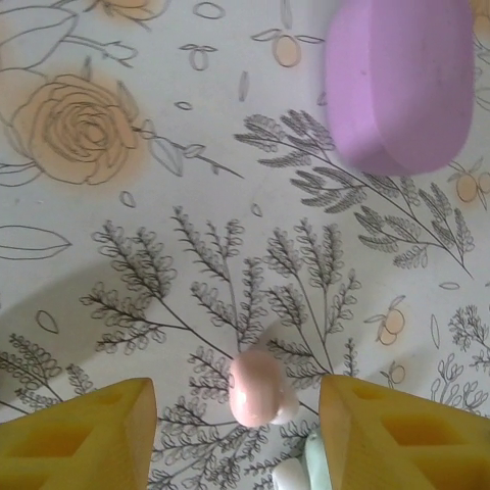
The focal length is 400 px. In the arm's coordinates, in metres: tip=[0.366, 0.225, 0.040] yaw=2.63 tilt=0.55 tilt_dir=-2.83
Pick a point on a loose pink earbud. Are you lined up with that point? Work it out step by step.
Loose pink earbud: at (254, 386)
Where the gripper would land: (204, 363)
Gap right in the image: about 0.011 m
Gap up in the image: about -0.005 m
Image right, in the arm's axes = (cos(yaw), sin(yaw)) = (cos(2.63), sin(2.63)) = (-0.872, 0.490)
Image up, in the arm's axes = (-sin(yaw), cos(yaw)) = (-0.490, -0.872)
Move = gap right * image right + gap up * image up = 0.011 * (-0.872, 0.490) + (-0.005) * (-0.490, -0.872) = (-0.007, 0.010) m
New position = tip + move = (0.366, 0.225) + (-0.007, 0.010) = (0.359, 0.235) m
Distance to move = sqrt((-0.007)^2 + 0.010^2) = 0.012 m
Lined up (within 0.02 m)? 0.012 < 0.02, so yes
